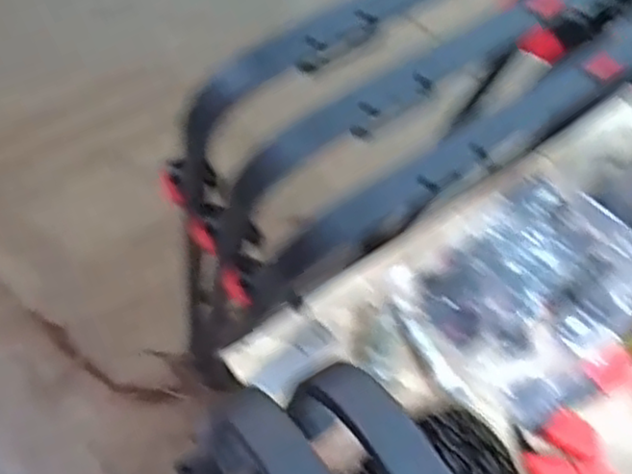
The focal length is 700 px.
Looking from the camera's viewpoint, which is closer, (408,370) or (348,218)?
(348,218)

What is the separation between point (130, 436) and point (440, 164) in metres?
1.14

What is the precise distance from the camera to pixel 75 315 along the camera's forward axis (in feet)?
5.01

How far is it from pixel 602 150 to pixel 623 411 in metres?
0.33

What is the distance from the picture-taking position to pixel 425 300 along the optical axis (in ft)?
2.46

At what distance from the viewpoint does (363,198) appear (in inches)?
19.16

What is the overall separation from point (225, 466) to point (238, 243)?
0.21m

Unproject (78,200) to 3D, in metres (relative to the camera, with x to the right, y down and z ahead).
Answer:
(-0.532, -0.082, 1.553)

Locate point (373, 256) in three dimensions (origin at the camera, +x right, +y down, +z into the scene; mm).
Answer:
(64, 21, 790)

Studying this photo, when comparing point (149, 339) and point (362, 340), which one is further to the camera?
point (149, 339)

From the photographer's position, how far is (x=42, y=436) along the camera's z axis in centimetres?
144.4

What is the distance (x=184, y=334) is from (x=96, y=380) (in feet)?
0.69

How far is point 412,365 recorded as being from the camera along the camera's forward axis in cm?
72.8

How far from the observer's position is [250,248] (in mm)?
631

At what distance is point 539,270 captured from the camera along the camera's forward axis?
78.2 centimetres

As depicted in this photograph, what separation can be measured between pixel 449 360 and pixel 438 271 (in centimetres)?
9.4

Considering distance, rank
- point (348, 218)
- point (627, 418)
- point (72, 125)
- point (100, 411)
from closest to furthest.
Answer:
point (348, 218) → point (627, 418) → point (100, 411) → point (72, 125)

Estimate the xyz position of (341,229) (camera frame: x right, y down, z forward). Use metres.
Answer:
(0.017, -0.006, 0.494)

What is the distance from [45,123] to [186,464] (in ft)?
4.24

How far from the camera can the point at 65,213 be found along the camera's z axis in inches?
59.96

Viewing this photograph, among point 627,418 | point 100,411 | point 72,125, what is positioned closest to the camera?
point 627,418

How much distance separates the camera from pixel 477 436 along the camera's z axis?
2.111 feet
